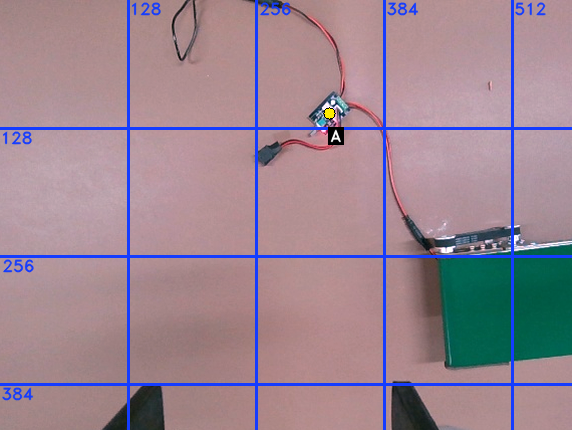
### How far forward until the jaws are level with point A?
Roughly 15.4 inches.

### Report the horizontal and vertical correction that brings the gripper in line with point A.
Approximately 1.8 inches to the right and 8.3 inches up.

